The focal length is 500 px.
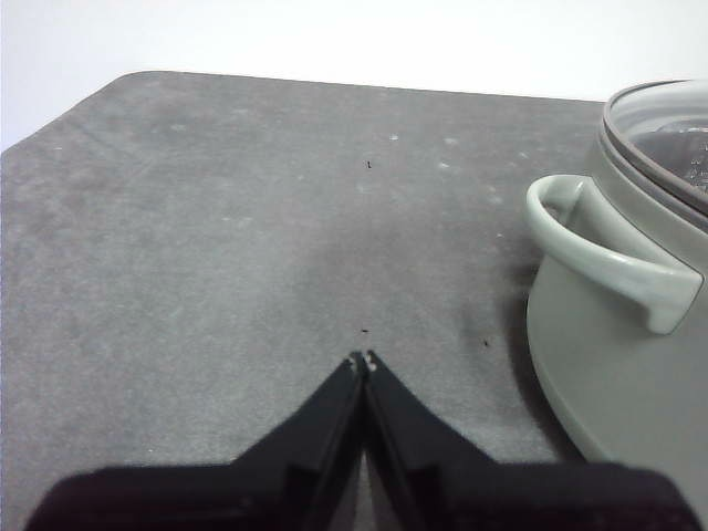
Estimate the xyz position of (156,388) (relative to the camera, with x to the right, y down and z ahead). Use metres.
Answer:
(-0.105, 0.063, 0.258)

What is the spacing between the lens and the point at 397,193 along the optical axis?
46.0 cm

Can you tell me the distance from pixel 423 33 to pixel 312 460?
0.722 meters

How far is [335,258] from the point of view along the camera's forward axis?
0.367 meters

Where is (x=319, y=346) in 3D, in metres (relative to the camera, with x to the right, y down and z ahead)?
(-0.025, 0.047, 0.292)

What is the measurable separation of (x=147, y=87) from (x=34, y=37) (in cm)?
19.7

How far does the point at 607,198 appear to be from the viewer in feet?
0.643

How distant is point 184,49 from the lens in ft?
2.320

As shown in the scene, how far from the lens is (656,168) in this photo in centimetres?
17.6

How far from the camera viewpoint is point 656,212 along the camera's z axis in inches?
6.73

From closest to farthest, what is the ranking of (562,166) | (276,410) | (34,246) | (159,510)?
(159,510) → (276,410) → (34,246) → (562,166)

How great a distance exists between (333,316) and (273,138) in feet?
0.976

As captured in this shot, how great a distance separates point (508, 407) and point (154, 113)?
0.513 meters

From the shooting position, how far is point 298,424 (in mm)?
91

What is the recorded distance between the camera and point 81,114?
0.563m

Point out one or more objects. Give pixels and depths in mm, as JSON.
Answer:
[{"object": "steamer", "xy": [620, 364], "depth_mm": 191}]

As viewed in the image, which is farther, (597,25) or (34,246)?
(597,25)

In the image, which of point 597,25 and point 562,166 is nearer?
point 562,166
